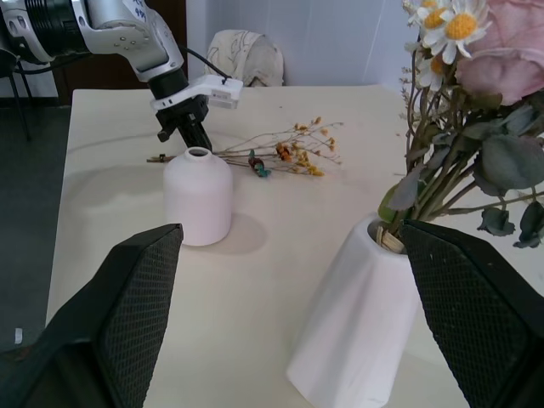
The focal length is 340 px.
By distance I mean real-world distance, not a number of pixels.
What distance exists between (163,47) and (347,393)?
0.386m

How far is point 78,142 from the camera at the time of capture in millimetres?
502

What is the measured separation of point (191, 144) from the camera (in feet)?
1.469

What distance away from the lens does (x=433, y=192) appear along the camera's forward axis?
0.168 meters

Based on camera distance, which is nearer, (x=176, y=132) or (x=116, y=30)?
(x=116, y=30)

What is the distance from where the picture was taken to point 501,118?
0.457 feet

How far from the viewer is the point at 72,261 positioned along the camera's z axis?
31.9 cm

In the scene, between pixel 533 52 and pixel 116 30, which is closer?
pixel 533 52

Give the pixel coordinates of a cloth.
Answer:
(246, 56)

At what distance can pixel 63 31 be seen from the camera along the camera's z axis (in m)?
0.324

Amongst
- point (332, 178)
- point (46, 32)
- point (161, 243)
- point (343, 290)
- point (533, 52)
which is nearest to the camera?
point (161, 243)

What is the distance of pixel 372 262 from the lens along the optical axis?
17.6cm

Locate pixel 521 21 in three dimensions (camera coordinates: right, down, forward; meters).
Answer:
(0.096, -0.068, 0.123)

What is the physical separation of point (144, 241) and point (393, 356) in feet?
0.616

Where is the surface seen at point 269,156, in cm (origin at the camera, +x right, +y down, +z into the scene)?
(0.6, -7.3, 52.7)

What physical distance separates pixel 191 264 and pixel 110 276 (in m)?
0.275

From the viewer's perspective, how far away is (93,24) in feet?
1.077

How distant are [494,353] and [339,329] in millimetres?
145
